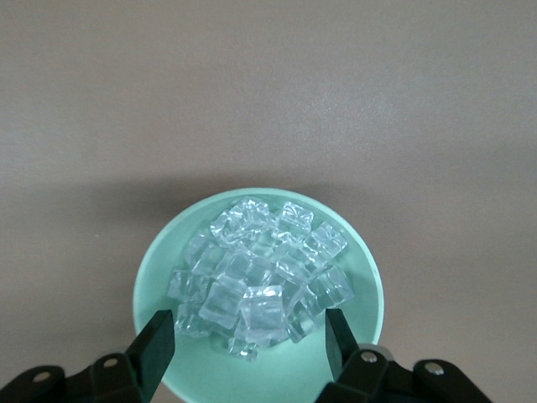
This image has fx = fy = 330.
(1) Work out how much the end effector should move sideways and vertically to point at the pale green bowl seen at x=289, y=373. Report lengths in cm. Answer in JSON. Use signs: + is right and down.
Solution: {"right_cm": 2.3, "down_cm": 5.0}
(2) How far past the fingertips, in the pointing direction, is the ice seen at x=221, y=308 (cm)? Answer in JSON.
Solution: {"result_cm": 3.9}
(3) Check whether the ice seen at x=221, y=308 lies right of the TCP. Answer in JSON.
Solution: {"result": false}
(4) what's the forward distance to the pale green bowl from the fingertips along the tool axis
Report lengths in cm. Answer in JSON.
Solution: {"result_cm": 3.1}
